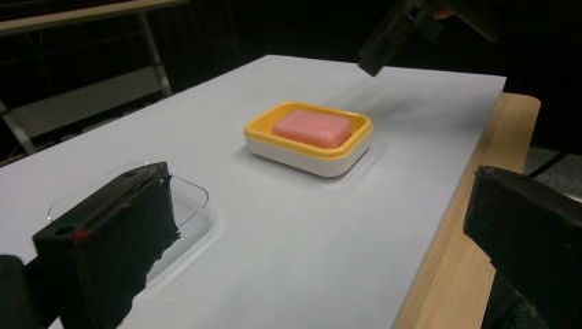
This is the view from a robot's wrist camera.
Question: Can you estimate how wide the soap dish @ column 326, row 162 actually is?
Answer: 13.6cm

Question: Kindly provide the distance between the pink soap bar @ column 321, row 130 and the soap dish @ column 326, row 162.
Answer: 3.7cm

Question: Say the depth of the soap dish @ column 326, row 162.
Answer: 28.7cm

